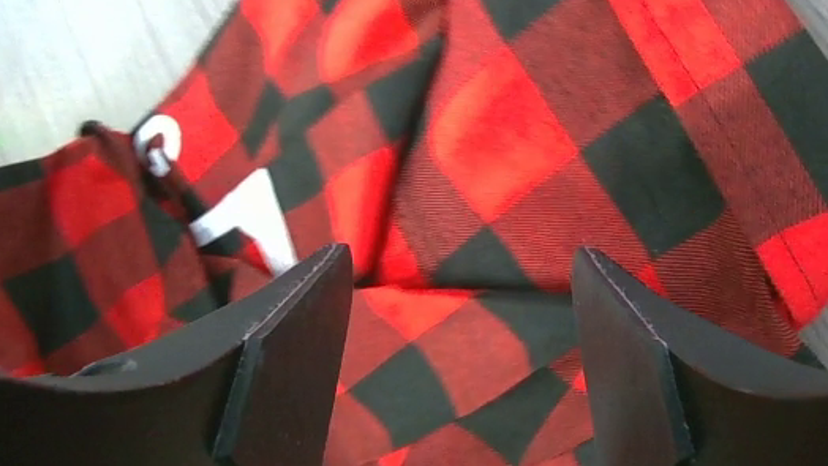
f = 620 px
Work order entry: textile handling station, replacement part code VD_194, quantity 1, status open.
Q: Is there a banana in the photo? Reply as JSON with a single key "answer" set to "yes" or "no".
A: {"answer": "no"}
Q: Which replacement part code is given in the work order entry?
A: The replacement part code is VD_194.
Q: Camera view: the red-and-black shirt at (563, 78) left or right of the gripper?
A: right
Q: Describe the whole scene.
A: A piece of red-and-black checked fabric lies rumpled on a pale grey surface, with some white markings visible toward the left. Two dark gripper fingers reach in from the bottom of the view.
